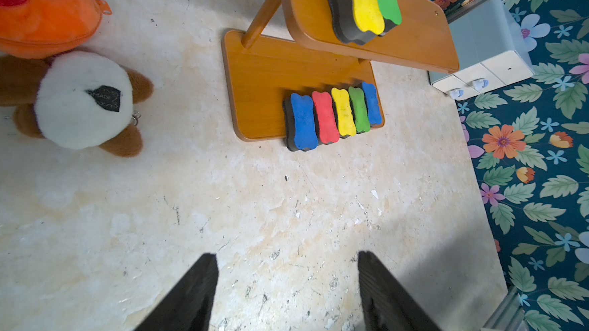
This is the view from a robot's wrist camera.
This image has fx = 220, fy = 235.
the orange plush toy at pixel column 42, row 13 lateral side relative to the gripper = left
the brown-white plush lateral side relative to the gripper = left
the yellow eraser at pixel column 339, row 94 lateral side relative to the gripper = right
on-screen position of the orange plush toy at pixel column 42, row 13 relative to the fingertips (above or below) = above
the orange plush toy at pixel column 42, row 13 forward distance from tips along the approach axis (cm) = 11.2
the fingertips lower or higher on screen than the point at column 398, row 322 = higher
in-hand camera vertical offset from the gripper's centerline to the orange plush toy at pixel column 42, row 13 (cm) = up by 9.0
